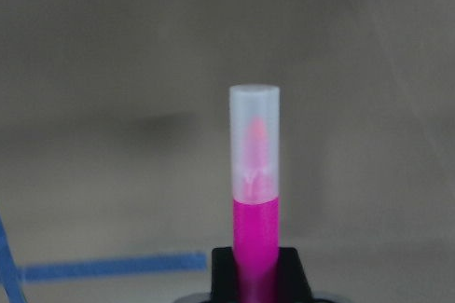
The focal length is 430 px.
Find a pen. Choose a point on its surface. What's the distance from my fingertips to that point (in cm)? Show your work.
Where the fingertips would meet: at (254, 274), depth ≈ 16.0 cm
Pen: at (254, 103), depth ≈ 12.9 cm
Ahead = object depth − fingertip depth = 12.9 − 16.0 = -3.1 cm
Right of the fingertips ≈ -0.2 cm
Down from the fingertips ≈ -6.2 cm
Distance = √(ahead² + right² + down²) = √((-3.1)² + (-0.2)² + (-6.2)²) = 6.9 cm
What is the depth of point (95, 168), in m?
0.199
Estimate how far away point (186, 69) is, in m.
0.182
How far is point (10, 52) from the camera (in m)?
0.189
